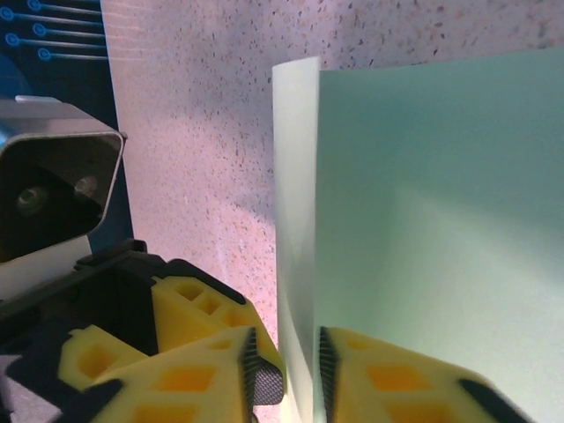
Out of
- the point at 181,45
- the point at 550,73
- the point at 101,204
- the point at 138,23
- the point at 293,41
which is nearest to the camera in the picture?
the point at 550,73

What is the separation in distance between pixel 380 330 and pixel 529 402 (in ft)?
0.191

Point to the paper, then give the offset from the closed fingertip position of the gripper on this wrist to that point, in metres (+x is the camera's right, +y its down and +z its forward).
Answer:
[422, 202], offset (0.049, -0.039, 0.032)

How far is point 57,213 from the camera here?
12.0 cm

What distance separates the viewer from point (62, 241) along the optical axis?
0.420 ft

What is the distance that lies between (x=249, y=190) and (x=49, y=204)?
0.135 meters

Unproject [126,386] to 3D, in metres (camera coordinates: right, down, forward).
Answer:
(-0.028, 0.031, 0.061)

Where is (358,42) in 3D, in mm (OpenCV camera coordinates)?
(30, -70, 139)

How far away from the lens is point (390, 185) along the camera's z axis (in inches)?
5.29

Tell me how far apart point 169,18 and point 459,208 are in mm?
310

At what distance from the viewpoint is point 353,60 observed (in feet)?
0.464

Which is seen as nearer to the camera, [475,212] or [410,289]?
[475,212]

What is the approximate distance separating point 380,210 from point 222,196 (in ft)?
0.538

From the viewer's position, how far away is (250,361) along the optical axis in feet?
0.277

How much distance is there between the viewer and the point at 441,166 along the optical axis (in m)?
0.116

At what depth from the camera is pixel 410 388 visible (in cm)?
6.6

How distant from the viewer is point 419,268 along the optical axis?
0.132m

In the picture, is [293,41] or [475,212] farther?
[293,41]
